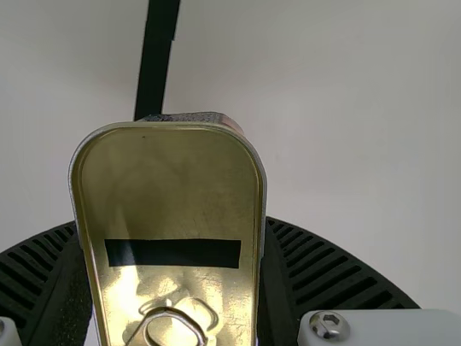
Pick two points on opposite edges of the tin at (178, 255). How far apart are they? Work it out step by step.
Actual size ~ 5.4 cm
Opposite edges: (84, 255), (262, 255)
Size in pixels = 262 - 84 = 178 px
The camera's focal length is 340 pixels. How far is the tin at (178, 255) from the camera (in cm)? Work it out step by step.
Distance from the camera = focal length * actual size / size in pixels = 340 * 5.4 / 178 = 10.3 cm
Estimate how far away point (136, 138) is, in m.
0.091
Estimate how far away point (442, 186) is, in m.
0.245
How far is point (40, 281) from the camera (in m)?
0.085
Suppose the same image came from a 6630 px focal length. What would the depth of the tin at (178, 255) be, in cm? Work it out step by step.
Distance from the camera = focal length * actual size / size in pixels = 6630 * 5.4 / 178 = 201.1 cm
